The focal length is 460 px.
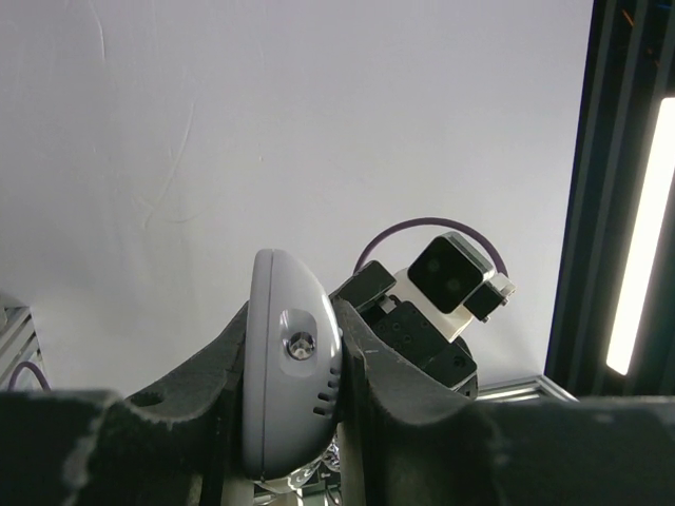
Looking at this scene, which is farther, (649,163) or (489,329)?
(649,163)

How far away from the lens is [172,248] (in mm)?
683

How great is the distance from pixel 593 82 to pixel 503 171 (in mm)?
1671

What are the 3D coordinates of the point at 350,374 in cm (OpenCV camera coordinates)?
(0.3, 2.5, 9.4)

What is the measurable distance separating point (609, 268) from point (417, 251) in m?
1.769

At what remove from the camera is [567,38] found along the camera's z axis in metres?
0.763

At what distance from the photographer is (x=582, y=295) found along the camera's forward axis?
2357 mm

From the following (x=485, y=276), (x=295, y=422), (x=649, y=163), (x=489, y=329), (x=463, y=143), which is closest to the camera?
(x=295, y=422)

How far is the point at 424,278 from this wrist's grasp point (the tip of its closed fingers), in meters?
0.181

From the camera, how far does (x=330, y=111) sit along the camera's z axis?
690mm

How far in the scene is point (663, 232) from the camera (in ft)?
6.006

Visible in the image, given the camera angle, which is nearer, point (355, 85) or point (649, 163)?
point (355, 85)

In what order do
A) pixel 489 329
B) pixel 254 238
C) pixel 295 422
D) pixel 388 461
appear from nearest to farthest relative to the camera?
pixel 388 461 < pixel 295 422 < pixel 254 238 < pixel 489 329

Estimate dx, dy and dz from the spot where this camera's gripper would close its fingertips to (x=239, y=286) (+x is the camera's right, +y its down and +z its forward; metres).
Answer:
(-0.147, 0.034, 0.585)

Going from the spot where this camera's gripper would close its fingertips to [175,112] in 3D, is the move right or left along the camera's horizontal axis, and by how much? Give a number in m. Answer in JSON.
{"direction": "left", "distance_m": 0.217}

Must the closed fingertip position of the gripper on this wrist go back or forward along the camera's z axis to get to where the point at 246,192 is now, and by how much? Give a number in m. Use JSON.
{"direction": "forward", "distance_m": 0.542}

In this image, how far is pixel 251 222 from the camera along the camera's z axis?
707 mm

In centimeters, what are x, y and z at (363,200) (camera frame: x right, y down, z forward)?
(4.0, -8.6, 74.9)

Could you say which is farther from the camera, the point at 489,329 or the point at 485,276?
the point at 489,329

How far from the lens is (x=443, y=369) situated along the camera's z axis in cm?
27.3

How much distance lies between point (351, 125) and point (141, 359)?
0.507 meters

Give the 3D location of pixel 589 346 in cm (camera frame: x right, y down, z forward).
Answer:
(123.1, 45.9, 231.5)

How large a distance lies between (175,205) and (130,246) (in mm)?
93

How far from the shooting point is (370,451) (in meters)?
0.071

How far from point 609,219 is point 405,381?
2355 millimetres

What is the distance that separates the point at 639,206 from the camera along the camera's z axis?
191.4 cm

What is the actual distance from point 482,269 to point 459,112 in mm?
517
